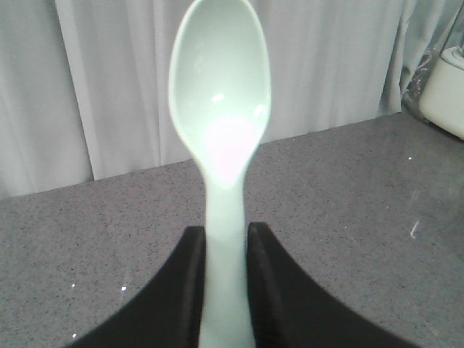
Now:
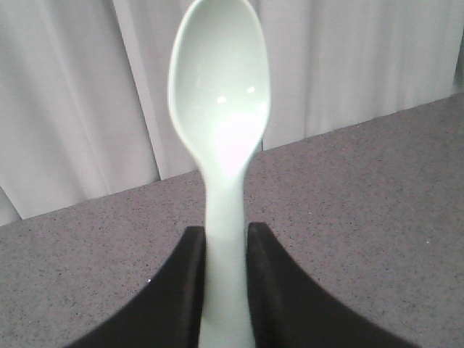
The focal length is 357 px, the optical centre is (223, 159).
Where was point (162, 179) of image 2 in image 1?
[96, 179]
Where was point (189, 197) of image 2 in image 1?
[124, 199]
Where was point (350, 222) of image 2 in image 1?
[280, 231]
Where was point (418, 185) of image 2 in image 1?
[343, 198]
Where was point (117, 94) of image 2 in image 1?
[51, 87]
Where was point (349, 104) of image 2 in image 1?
[286, 118]
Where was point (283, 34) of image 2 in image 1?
hidden
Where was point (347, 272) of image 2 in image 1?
hidden
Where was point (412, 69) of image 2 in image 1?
[344, 90]
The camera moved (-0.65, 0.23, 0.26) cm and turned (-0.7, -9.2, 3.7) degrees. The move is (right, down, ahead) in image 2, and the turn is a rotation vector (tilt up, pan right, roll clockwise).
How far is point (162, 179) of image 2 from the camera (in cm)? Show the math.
Same point in image 1: (96, 179)
Lens distortion: small
With the camera's turn undone = (96, 179) rotated by (0.7, 9.2, -3.7) degrees = (159, 180)
Shift in x = 159 - 162 = -3 px, too small to triangulate
Depth by eye ~ 73.4 cm
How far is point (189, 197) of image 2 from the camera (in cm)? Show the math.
Same point in image 1: (124, 199)
Lens distortion: small
With the camera's turn undone = (124, 199) rotated by (0.7, 9.2, -3.7) degrees = (186, 198)
Shift in x = 186 - 189 = -3 px, too small to triangulate
Depth by eye ~ 68.5 cm
